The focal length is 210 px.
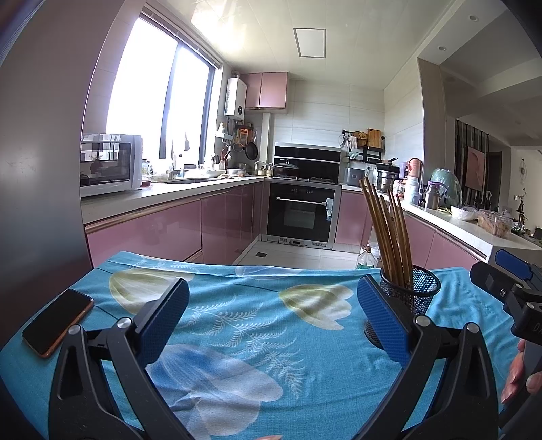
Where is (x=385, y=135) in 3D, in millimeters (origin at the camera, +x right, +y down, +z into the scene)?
(1570, -1158, 2439)

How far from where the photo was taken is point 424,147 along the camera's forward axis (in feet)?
4.51

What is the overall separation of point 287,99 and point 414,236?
2.30 m

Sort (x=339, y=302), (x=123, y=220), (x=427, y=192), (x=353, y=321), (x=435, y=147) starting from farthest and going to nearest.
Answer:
(x=435, y=147), (x=427, y=192), (x=123, y=220), (x=339, y=302), (x=353, y=321)

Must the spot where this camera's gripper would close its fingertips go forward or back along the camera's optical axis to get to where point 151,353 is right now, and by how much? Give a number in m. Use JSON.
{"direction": "back", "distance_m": 0.067}

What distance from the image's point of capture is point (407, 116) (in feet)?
5.44

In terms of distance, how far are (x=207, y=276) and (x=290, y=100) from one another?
2.95 meters

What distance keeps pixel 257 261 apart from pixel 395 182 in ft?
5.19

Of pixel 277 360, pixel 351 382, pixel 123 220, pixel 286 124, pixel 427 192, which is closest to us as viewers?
pixel 351 382

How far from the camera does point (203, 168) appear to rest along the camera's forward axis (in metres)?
2.22

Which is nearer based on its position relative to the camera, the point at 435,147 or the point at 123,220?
the point at 123,220

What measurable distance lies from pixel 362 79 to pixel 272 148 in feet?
5.39

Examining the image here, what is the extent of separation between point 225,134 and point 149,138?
3.443 ft

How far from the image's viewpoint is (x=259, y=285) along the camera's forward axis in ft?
1.17

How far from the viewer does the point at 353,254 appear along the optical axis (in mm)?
2362

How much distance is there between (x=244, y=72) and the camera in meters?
2.39

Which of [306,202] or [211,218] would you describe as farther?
[306,202]

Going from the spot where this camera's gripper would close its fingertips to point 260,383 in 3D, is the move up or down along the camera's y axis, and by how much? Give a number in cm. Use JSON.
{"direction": "down", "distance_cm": 13.6}

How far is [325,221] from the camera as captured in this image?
2.40m

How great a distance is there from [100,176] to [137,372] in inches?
34.85

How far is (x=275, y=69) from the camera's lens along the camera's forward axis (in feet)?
7.47

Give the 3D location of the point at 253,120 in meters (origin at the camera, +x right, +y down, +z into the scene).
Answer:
(-0.281, -1.432, 2.786)

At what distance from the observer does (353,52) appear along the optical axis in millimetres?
1562

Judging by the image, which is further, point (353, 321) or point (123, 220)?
point (123, 220)

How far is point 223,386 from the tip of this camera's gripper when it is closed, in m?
0.15

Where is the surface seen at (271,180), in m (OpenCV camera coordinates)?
(-0.017, -0.452, 2.413)

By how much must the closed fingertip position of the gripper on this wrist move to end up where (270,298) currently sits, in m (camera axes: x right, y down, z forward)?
(-0.003, 0.096, 0.197)
